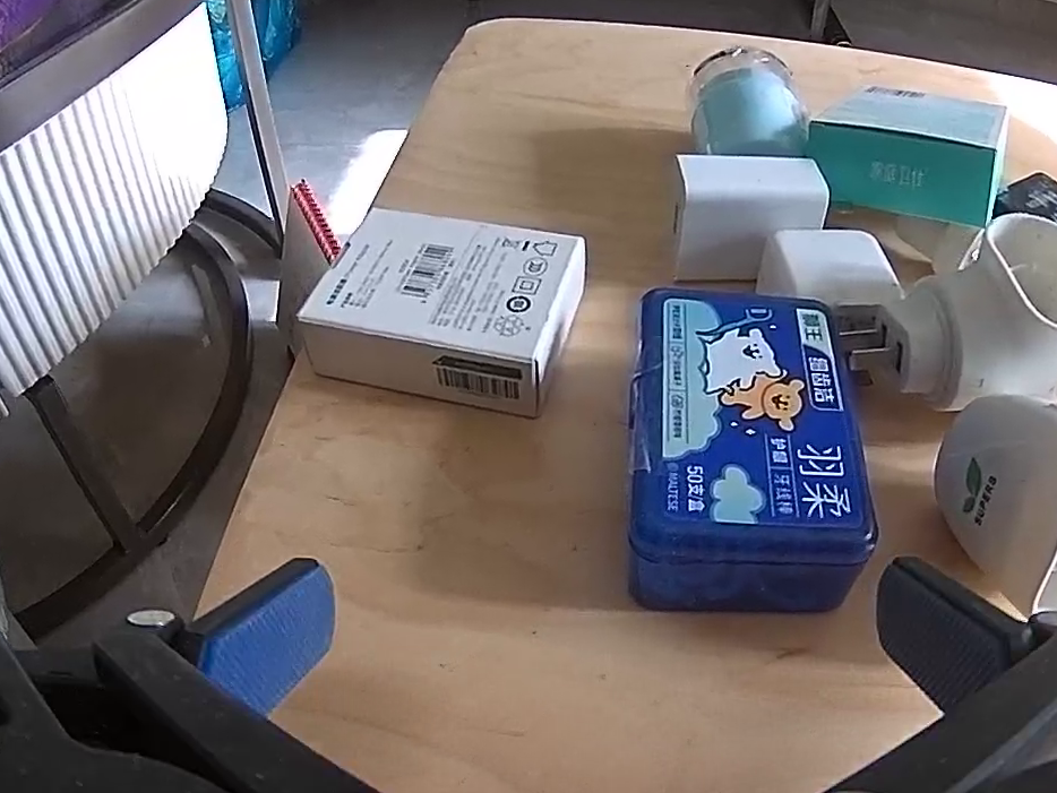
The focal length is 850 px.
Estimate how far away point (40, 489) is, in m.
0.635
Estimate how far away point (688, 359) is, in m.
0.225
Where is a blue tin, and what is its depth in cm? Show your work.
Pixel: (749, 450)
Endpoints: (630, 449), (862, 452)
Span in the image = sqrt((862 - 630)^2 + (452 - 449)^2) = 232 px
Real span ≈ 5.8 cm
Distance from the camera = focal length * real span / span in the image = 850 * 5.8 / 232 = 21.2 cm
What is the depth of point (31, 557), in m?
0.590
